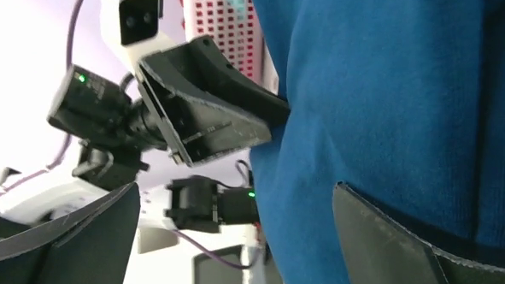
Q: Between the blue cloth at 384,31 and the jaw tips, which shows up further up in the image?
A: In the image, the blue cloth at 384,31 appears further up.
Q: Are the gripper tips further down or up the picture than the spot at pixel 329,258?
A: The gripper tips are further up in the picture.
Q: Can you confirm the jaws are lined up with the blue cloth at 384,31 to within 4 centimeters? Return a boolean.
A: false
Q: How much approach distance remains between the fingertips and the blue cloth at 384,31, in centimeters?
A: That'd be 2.6 centimeters.
